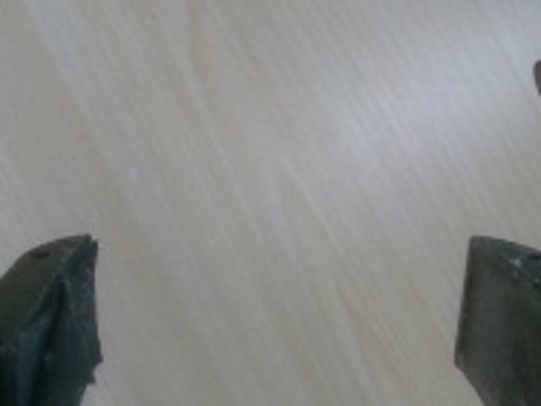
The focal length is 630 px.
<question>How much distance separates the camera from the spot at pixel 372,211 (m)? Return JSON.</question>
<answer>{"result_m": 0.261}</answer>
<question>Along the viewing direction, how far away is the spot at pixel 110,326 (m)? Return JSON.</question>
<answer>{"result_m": 0.171}</answer>
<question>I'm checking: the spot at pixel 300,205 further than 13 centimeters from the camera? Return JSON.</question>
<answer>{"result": true}</answer>
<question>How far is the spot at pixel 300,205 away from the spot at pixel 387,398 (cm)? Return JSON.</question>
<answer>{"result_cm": 7.7}</answer>
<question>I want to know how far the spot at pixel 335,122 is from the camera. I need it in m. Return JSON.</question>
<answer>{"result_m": 0.267}</answer>
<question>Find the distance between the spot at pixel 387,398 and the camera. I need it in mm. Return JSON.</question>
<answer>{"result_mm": 229}</answer>
